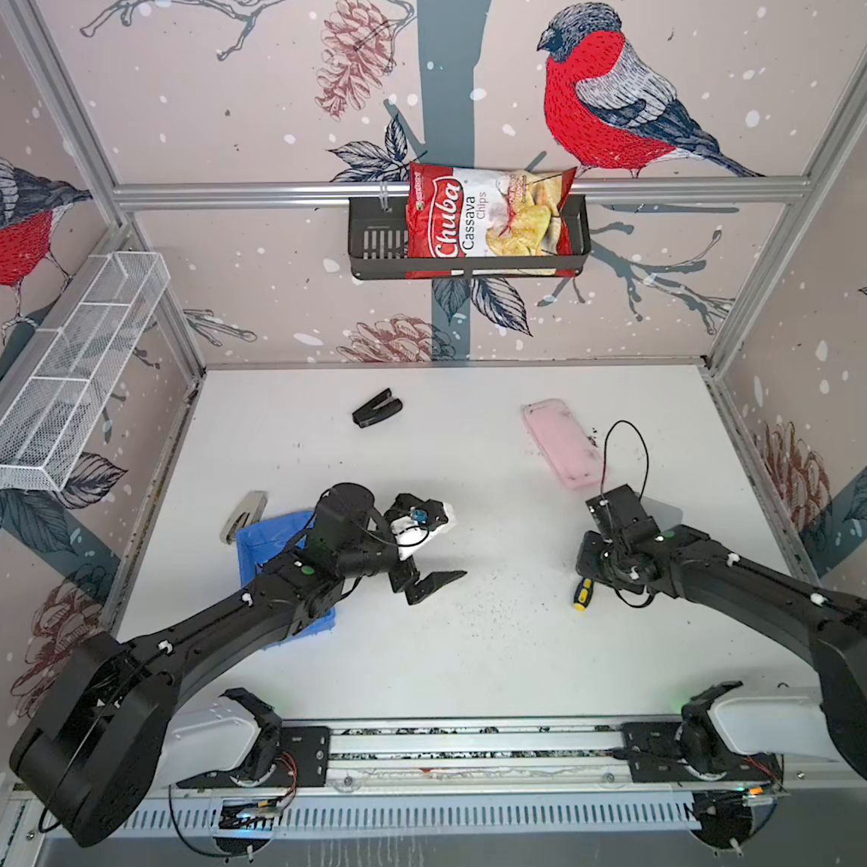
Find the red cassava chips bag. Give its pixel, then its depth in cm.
(453, 212), 89.2 cm
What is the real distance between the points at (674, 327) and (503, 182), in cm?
58.0
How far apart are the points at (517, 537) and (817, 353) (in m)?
0.61
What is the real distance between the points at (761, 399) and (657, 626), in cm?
54.1
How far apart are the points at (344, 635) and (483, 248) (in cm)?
66.1
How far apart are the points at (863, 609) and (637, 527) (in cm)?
26.2
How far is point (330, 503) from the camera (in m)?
0.65
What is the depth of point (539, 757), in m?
0.76
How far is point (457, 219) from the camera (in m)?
0.89
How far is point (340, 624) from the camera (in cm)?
86.6
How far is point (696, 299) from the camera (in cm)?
115.3
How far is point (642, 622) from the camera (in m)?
0.87
